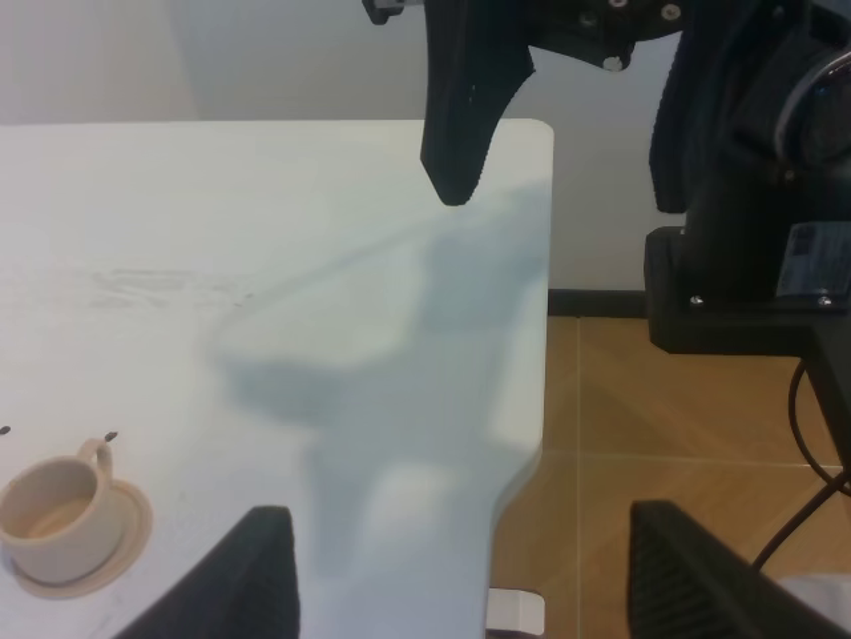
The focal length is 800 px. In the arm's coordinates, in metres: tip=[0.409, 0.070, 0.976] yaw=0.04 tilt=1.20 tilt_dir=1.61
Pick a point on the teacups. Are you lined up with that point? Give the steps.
Teacups: pixel (53, 506)
Going straight down, the gripper lands: below the image
Error right in the image ≈ -0.187 m
Error up in the image ≈ 0.153 m
Image right, in the arm's axes = (cos(yaw), sin(yaw)) = (cos(0.04), sin(0.04)) = (0.999, 0.040)
Image up, in the arm's axes = (-sin(yaw), cos(yaw)) = (-0.040, 0.999)
Move = error right × image right + error up × image up = -0.187 × (0.999, 0.040) + 0.153 × (-0.040, 0.999) = (-0.193, 0.145) m
Goal = tip + move = (0.409, 0.070) + (-0.193, 0.145) = (0.216, 0.215) m
Distance to move = √((-0.193)² + 0.145²) = 0.241 m
Lined up (within 0.02 m)? 0.241 ≥ 0.02, so no
